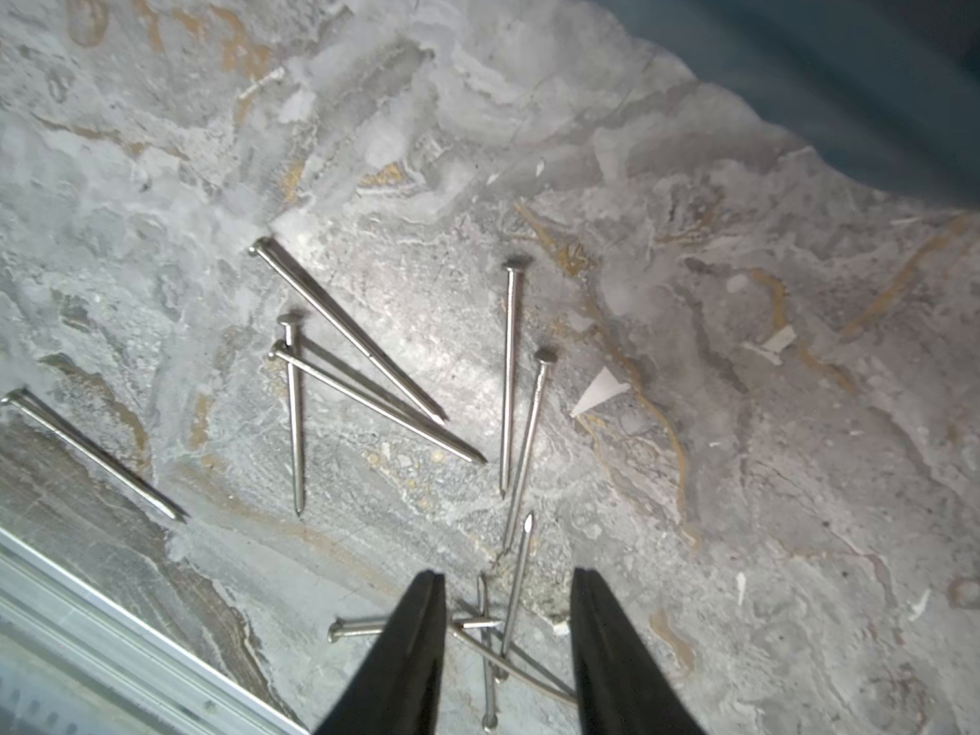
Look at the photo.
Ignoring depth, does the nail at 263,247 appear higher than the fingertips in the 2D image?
yes
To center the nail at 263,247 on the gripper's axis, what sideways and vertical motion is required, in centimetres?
7.5 cm to the left, 5.6 cm up
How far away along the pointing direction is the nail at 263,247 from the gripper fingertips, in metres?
0.062 m
